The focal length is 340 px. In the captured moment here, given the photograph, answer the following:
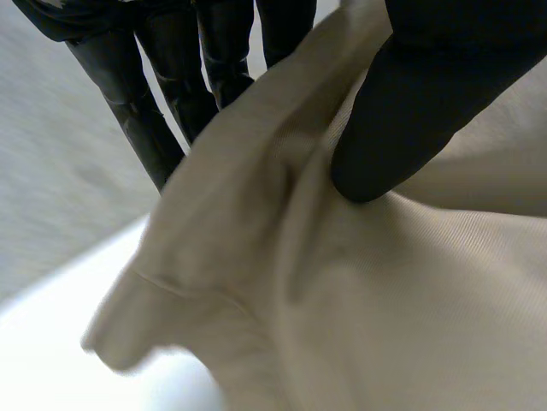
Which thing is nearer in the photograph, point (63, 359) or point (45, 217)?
point (63, 359)

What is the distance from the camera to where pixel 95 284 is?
1.269 ft

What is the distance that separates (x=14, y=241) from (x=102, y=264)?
14.2cm

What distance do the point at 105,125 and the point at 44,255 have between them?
0.223 m

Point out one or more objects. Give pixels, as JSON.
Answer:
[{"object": "shorts", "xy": [360, 300]}]

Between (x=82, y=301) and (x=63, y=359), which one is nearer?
(x=63, y=359)

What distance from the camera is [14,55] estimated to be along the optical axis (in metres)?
0.466

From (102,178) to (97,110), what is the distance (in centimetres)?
11.0

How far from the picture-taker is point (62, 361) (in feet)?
0.864

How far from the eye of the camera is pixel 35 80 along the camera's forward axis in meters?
0.483

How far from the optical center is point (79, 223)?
0.525 meters

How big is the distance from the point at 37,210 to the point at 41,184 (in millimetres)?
38

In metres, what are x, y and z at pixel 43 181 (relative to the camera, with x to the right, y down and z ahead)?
(-0.342, -0.040, 0.491)

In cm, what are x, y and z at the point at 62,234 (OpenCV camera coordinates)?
(-32.4, 3.9, 51.0)

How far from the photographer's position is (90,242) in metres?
0.537

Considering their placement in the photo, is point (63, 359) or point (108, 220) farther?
point (108, 220)

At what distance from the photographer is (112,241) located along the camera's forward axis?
53.3 centimetres

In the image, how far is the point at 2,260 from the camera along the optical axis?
461 millimetres
